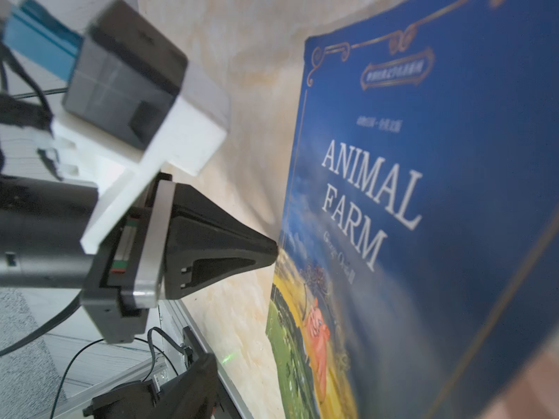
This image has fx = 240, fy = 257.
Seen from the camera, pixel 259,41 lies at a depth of 16.7 centimeters.
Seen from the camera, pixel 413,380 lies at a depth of 11.1 centimeters.
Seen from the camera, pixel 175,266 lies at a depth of 13.5 centimeters.
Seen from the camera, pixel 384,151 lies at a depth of 9.7 centimeters.
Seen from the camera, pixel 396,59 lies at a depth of 9.0 centimeters.
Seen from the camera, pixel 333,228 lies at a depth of 13.1 centimeters.
